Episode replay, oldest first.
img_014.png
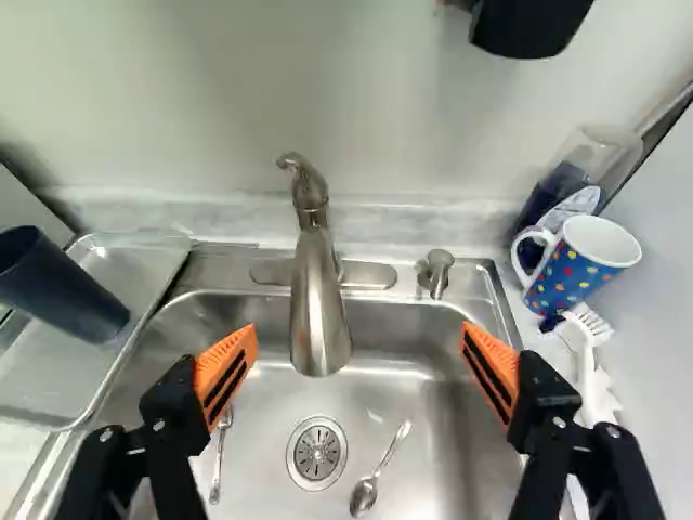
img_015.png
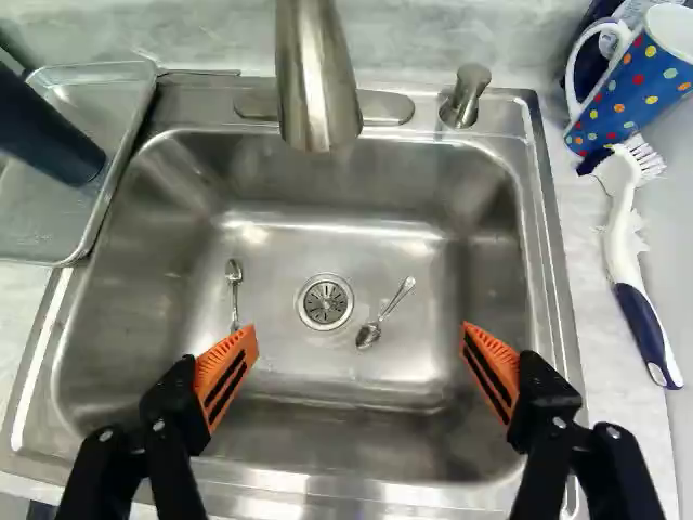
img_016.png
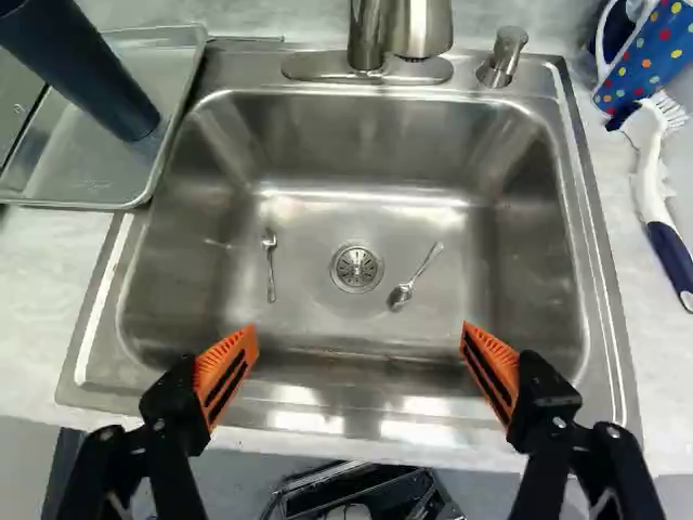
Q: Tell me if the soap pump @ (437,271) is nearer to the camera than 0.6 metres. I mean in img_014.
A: Yes
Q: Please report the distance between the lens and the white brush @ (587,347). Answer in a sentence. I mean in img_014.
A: It's roughly 0.348 metres from the lens.
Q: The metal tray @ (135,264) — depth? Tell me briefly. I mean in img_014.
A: Close to 0.478 metres.
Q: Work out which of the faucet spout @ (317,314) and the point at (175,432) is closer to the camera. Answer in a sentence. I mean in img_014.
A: The point at (175,432) is in front.
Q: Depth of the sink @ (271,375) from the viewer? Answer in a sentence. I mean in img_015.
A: The sink @ (271,375) sits about 0.470 metres away.
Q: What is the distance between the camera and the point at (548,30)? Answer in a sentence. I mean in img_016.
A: Its depth is about 0.388 metres.
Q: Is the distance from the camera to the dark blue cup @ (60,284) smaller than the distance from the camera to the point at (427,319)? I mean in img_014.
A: Yes
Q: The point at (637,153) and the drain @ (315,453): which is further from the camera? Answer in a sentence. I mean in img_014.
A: I'd go with the drain @ (315,453).
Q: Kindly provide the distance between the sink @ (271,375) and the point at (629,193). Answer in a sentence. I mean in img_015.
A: The distance is about 0.581 metres.
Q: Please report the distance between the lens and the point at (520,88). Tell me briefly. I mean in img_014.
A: Close to 0.318 metres.
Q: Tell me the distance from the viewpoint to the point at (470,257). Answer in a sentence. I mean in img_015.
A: The depth is 0.443 metres.
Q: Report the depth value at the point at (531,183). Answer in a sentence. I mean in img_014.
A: The camera is 0.420 metres from the point at (531,183).
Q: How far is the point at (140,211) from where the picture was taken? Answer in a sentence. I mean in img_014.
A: The camera is 0.479 metres from the point at (140,211).
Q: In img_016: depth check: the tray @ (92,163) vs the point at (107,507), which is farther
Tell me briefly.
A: The tray @ (92,163).
